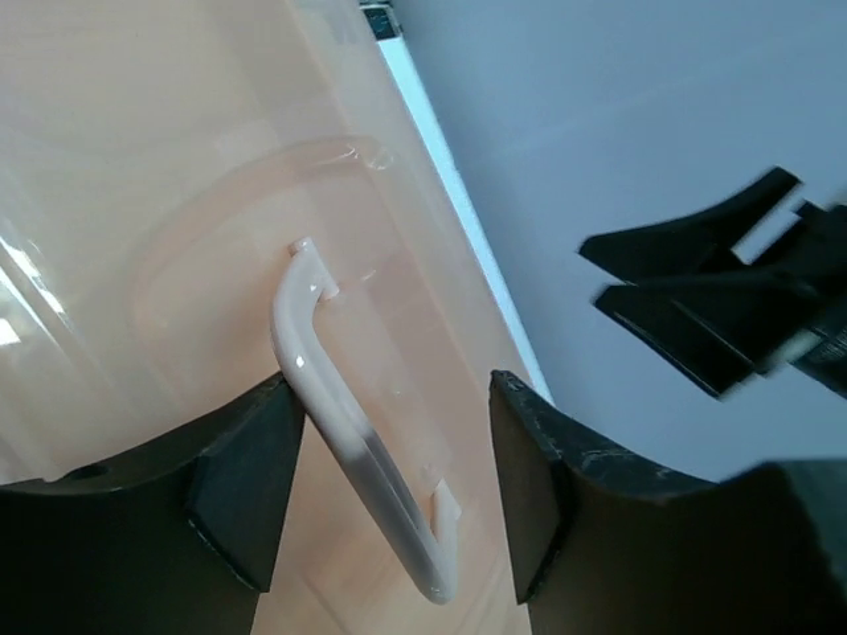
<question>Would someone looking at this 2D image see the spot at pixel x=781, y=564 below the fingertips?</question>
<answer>yes</answer>
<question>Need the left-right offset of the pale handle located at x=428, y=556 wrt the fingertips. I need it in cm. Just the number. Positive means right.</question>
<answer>+0.9</answer>
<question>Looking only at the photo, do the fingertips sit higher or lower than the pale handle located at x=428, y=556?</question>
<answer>higher</answer>
